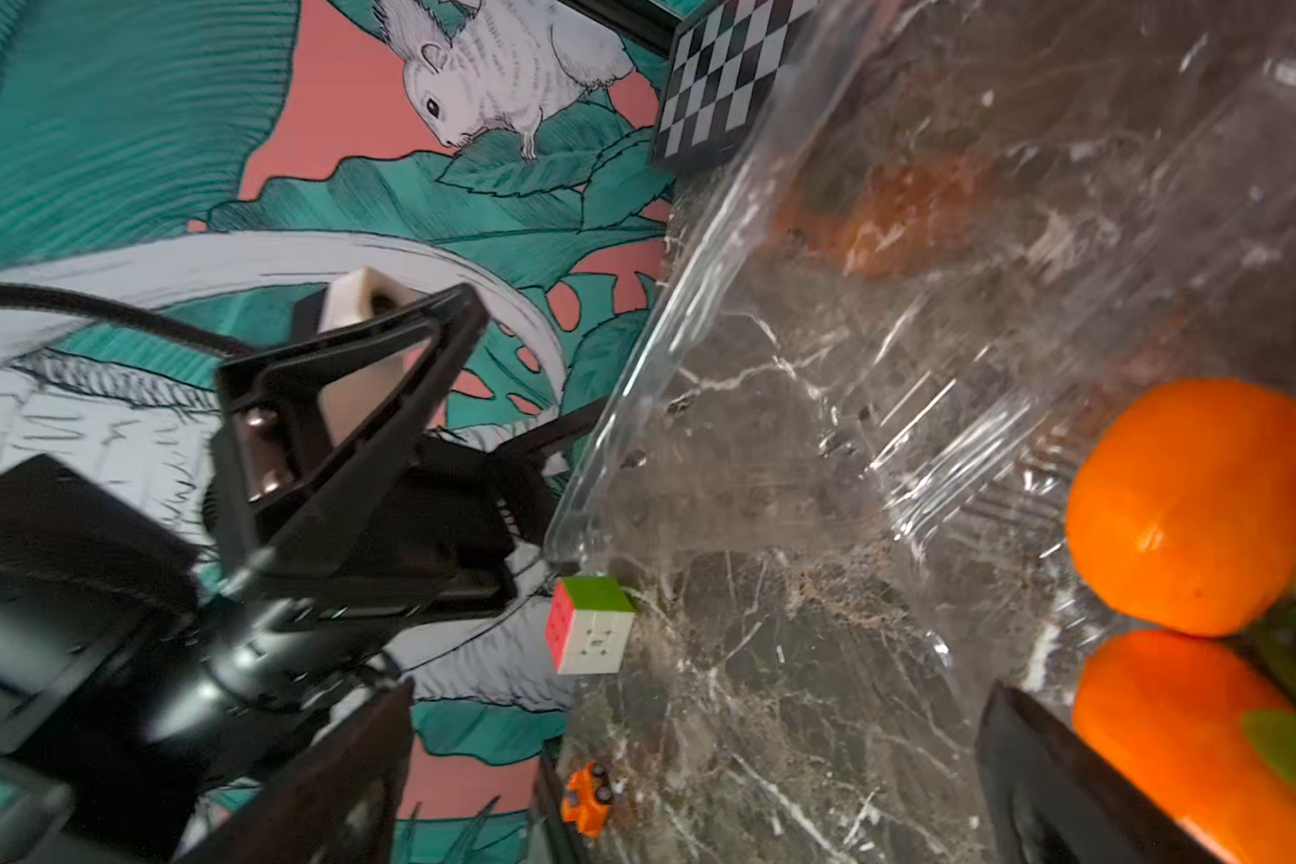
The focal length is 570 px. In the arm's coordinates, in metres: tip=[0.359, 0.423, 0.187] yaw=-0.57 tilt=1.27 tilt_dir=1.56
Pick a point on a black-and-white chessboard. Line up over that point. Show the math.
Black-and-white chessboard: at (736, 40)
Going straight down, the gripper lands at: (1177, 712)
Offset right in the picture ≈ -0.123 m
Offset up in the picture ≈ 0.416 m
Picture right, in the arm's axes = (cos(yaw), sin(yaw)) = (cos(-0.57), sin(-0.57)) = (0.842, -0.540)
Picture up, in the arm's axes = (-sin(yaw), cos(yaw)) = (0.540, 0.842)
Move = offset right × picture right + offset up × picture up = -0.123 × (0.842, -0.540) + 0.416 × (0.540, 0.842) = (0.121, 0.417) m
Goal = tip + move = (0.359, 0.423) + (0.121, 0.417) = (0.480, 0.840) m
Distance to move = √(0.121² + 0.417²) = 0.434 m
Lined up before moving (within 0.02 m)? 0.434 ≥ 0.02, so no
